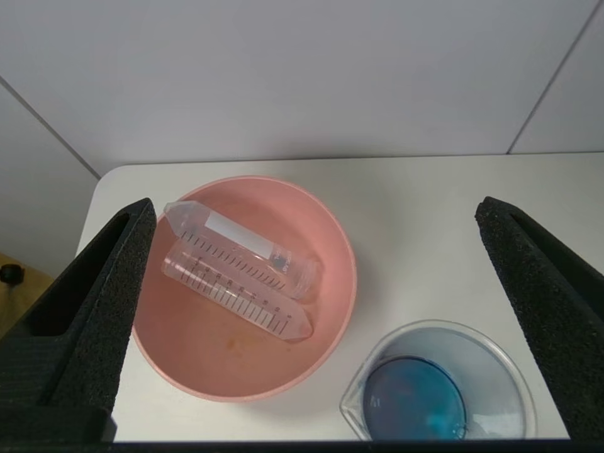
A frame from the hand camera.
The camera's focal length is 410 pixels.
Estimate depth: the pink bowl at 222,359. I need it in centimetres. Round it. About 29 cm.
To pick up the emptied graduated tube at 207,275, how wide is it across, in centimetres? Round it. My estimate is 3 cm.
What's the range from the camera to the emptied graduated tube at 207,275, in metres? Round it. Close to 0.29 m.
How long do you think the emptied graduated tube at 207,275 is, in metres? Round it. 0.12 m, roughly.
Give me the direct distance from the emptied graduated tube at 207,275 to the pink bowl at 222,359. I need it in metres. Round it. Approximately 0.06 m.
